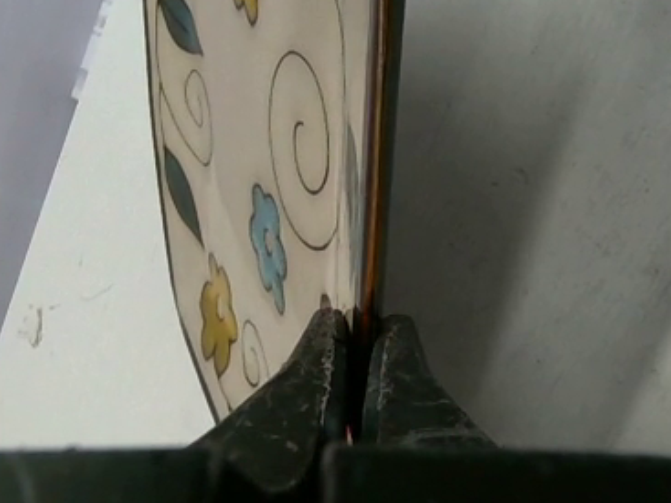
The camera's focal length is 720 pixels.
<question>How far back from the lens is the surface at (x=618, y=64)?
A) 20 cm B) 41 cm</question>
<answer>A</answer>
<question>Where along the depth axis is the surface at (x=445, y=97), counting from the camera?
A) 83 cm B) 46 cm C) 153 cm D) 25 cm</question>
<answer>D</answer>
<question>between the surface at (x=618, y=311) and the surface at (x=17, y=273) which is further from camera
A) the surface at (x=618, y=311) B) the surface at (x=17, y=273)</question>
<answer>B</answer>
